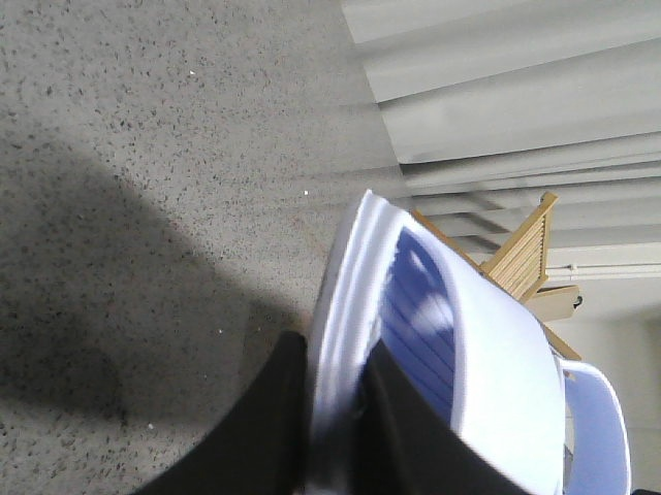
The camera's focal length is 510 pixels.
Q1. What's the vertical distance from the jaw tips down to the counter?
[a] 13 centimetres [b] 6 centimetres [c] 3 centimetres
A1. a

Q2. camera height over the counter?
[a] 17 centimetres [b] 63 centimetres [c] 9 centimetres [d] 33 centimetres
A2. a

